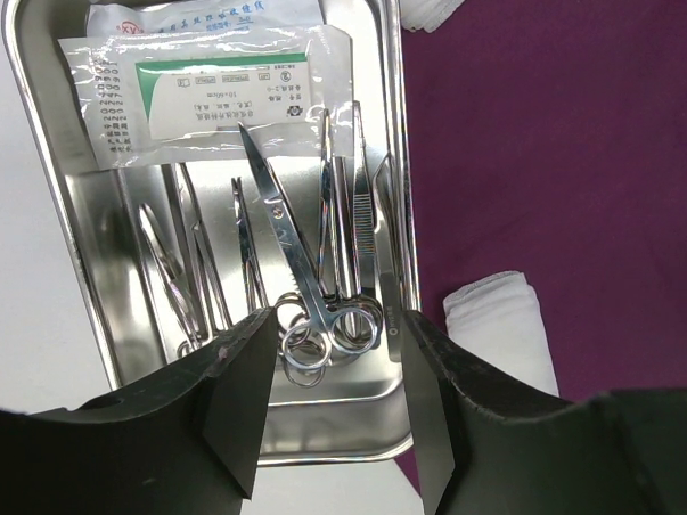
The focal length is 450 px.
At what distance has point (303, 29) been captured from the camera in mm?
205

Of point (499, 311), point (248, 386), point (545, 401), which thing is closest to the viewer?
point (545, 401)

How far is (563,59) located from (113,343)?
0.852ft

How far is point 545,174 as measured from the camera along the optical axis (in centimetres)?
22.5

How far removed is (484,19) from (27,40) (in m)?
0.199

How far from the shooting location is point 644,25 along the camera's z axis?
20.4 centimetres

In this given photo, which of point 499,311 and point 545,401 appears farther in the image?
point 499,311

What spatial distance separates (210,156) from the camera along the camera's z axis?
0.228 m

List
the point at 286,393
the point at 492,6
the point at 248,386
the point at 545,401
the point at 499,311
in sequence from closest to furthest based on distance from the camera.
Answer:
the point at 545,401 → the point at 248,386 → the point at 492,6 → the point at 499,311 → the point at 286,393

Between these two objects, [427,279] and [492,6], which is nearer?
[492,6]

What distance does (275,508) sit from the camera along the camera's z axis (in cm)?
29.8

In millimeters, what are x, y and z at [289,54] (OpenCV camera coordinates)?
(-25, -94, 208)

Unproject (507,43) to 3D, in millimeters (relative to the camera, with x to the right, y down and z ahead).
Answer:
(78, -101, 210)

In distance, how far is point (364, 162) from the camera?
0.225 m

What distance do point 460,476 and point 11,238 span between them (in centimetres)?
28.3

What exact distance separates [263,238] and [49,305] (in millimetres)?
138

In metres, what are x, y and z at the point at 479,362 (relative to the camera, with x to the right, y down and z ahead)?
(0.029, 0.023, 0.094)

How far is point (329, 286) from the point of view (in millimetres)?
243

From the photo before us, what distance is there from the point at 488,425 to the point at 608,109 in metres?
0.217

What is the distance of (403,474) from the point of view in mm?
283

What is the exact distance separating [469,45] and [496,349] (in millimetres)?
154

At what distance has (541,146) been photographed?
0.221 m
